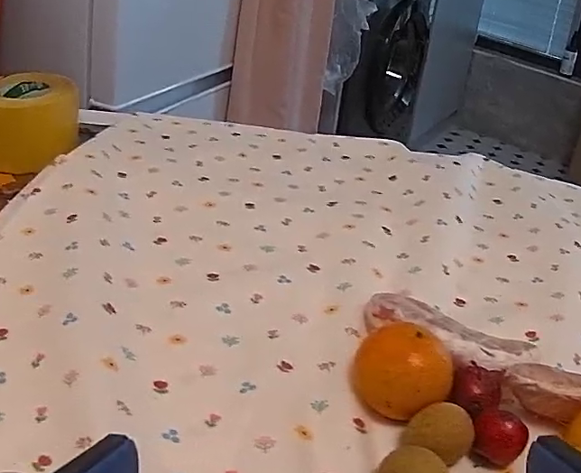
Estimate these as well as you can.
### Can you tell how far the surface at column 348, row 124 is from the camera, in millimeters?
1747 mm

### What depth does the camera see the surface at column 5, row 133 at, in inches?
16.6 in

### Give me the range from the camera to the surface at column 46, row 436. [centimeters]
23.7 cm

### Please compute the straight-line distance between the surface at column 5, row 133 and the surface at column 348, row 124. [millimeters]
1387 mm

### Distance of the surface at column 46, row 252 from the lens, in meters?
0.331 m

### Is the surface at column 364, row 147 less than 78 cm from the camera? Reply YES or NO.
YES

